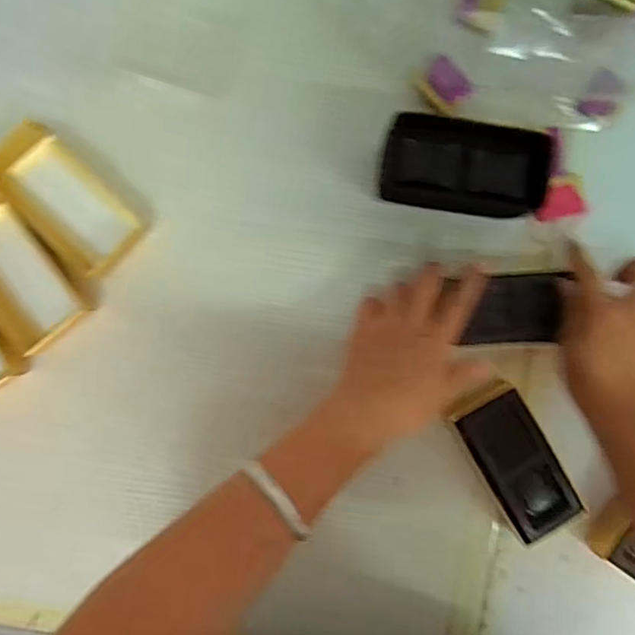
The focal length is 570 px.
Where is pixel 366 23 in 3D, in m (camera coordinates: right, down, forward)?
(0.039, -0.233, 0.445)

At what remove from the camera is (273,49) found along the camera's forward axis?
435 mm

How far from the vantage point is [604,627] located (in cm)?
48.4

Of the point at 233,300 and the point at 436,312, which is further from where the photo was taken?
the point at 233,300

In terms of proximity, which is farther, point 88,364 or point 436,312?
point 88,364

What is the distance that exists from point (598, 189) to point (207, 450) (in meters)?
0.380

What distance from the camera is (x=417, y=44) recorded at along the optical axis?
449mm

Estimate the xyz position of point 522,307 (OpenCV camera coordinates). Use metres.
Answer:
(0.156, -0.008, 0.435)

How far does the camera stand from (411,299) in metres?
0.416

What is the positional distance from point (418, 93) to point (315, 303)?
18.6 cm

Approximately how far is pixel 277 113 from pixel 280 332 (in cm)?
17.2

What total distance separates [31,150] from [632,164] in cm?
47.6

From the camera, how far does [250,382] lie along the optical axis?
45.6 cm

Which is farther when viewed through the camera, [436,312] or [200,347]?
[200,347]

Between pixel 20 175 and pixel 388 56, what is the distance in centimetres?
30.0

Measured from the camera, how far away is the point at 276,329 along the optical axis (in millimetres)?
457

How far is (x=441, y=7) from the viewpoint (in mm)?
450

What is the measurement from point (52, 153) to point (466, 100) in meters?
0.328

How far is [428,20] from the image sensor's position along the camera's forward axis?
17.72 inches

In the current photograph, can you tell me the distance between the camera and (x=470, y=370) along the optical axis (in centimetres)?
42.9

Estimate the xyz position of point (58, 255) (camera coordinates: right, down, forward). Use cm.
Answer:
(-19.7, -4.7, 43.4)
